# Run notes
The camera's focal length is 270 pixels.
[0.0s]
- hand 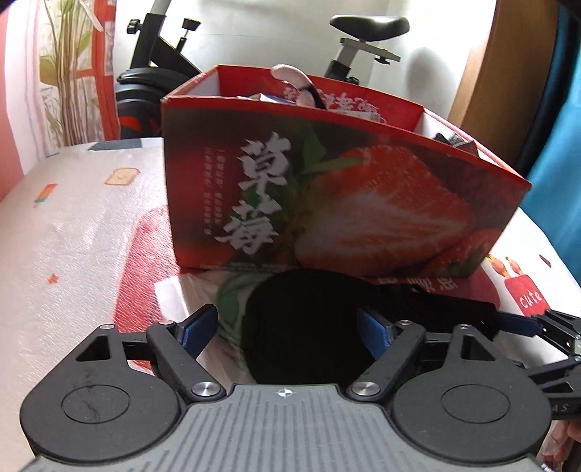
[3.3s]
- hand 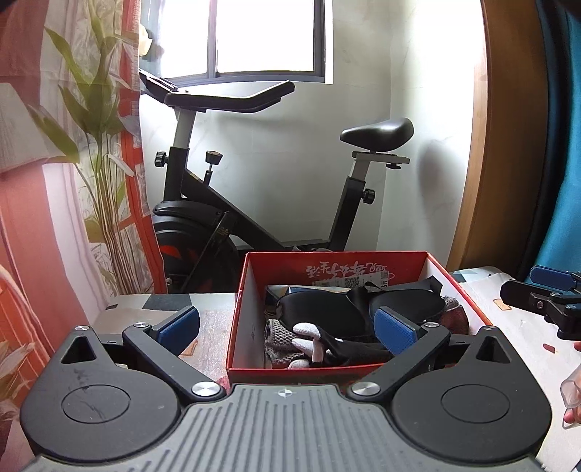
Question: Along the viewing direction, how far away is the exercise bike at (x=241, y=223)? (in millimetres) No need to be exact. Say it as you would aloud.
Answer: Eight hundred ninety-one millimetres

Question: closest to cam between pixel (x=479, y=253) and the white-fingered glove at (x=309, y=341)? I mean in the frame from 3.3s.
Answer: The white-fingered glove at (x=309, y=341)

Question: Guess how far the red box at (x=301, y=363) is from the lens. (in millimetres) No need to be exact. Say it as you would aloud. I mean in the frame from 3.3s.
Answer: Two hundred thirty-seven millimetres

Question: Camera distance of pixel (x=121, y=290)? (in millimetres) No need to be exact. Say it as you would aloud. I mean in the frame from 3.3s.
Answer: Five hundred thirty-nine millimetres

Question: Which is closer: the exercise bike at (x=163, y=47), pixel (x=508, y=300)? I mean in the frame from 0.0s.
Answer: Pixel (x=508, y=300)

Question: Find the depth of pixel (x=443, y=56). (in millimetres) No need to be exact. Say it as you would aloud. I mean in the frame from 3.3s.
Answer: Five hundred eighty-six millimetres

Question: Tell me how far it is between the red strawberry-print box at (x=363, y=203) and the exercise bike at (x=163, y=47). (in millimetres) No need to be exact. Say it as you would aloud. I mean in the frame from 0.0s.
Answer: Seven hundred seventy-six millimetres

